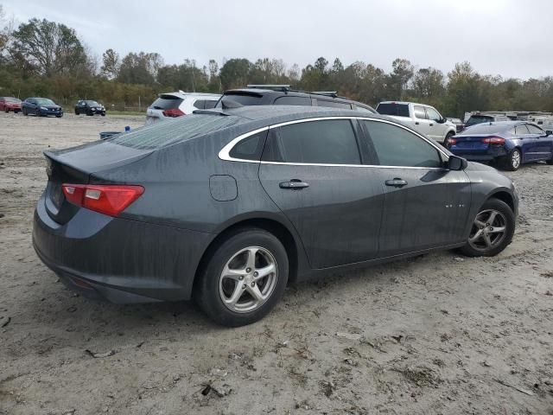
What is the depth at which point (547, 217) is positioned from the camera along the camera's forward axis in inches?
286

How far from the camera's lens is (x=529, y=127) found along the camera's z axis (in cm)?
1384

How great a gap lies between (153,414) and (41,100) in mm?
39854

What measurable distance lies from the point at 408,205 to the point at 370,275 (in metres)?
0.80

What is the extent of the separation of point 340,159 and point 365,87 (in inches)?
2834

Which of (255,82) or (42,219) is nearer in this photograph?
(42,219)

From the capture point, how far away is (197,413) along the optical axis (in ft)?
8.16

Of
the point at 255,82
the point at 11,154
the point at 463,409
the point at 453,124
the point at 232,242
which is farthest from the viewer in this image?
the point at 255,82

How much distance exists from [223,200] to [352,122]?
1520 mm

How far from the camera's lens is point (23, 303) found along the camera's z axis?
3656mm

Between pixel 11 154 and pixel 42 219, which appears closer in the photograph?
pixel 42 219

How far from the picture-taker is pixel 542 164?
14961 millimetres

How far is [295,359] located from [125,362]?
3.51ft

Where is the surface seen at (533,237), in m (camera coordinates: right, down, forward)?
(3.34, 0.39, 6.06)

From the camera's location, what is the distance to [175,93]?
12656 mm

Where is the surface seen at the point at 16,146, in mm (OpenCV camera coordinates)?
(-7755, -1819, 13945)

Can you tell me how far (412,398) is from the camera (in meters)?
2.68

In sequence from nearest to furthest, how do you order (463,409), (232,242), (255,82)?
(463,409) → (232,242) → (255,82)

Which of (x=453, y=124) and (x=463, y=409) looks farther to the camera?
(x=453, y=124)

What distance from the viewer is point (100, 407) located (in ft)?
8.21

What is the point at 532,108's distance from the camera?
52.2 meters

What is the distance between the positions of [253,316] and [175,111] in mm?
9333

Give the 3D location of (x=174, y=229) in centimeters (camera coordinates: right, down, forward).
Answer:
(-65, 14, 297)
